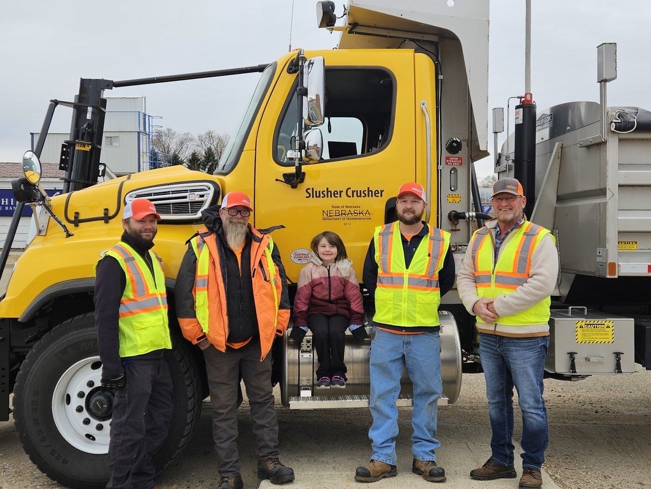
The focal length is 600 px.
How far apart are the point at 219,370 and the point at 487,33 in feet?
10.1

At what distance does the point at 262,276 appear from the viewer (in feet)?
12.8

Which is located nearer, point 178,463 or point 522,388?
point 522,388

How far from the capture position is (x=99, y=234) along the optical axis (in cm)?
419

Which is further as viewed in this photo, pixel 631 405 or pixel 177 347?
pixel 631 405

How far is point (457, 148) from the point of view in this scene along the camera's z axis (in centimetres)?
462

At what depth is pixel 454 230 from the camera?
464 cm

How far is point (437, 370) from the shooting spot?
4.02m

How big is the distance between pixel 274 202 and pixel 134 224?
1.03 m

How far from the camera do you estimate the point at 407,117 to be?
4383mm

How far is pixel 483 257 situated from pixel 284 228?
1411 millimetres

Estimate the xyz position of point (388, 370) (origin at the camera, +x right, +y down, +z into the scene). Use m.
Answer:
(0.42, 0.85, 4.03)

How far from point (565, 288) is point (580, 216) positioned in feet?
2.13

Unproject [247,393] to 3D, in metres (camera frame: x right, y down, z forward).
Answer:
(-0.53, 1.02, 4.09)

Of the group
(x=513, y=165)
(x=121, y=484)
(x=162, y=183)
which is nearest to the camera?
(x=121, y=484)

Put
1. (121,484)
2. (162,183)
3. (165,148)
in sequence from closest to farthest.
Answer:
(121,484)
(162,183)
(165,148)

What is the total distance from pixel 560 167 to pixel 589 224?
0.66 meters

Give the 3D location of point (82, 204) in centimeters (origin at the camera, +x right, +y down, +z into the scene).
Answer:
(-174, -29, 429)

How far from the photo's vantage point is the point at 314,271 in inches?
167

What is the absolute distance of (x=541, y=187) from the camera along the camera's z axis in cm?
500

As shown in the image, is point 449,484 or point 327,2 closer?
point 449,484

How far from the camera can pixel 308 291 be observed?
13.9 ft

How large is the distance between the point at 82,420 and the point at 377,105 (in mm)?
3059
